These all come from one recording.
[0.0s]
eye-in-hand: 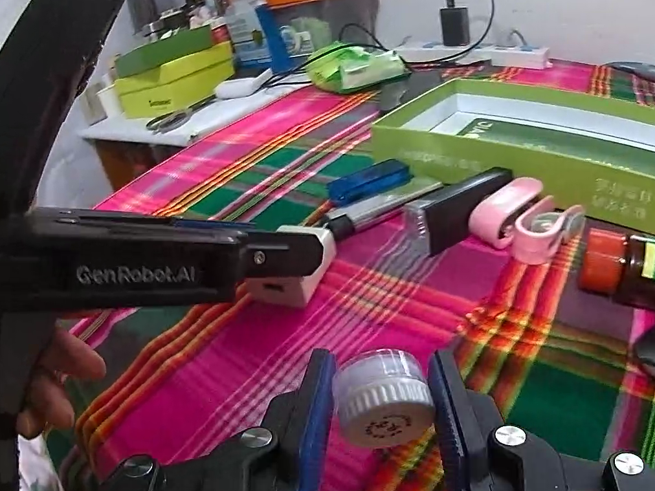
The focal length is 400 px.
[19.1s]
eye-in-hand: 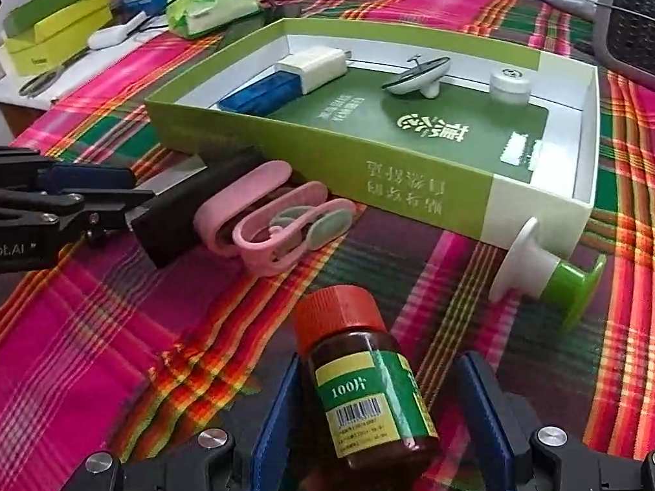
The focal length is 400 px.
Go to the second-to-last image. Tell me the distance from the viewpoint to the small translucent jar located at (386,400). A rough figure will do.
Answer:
0.09m
